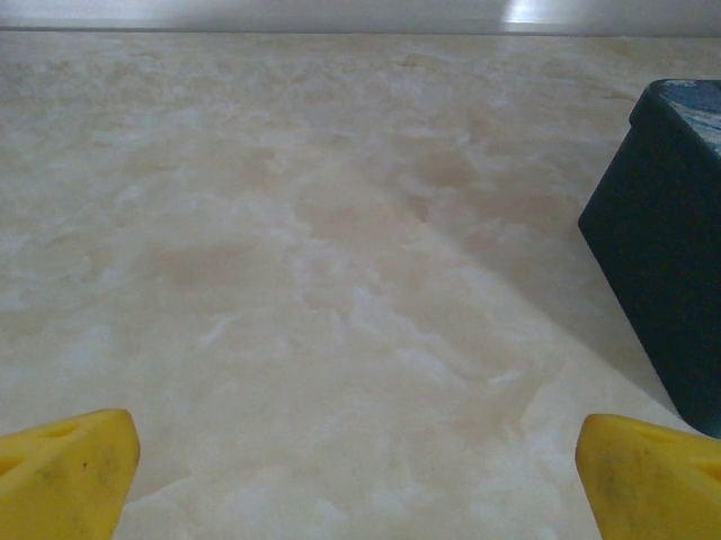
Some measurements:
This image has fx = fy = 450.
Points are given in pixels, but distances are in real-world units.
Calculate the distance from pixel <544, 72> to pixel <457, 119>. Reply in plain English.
Roughly 115 mm.

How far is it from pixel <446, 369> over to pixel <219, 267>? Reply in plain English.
Just about 112 mm.

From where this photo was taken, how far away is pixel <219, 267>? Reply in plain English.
The camera is 206 mm from pixel <219, 267>.

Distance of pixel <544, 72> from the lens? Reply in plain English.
Around 356 mm.

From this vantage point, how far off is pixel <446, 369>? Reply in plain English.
Pixel <446, 369> sits about 176 mm away.

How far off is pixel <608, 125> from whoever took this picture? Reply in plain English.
Close to 305 mm.

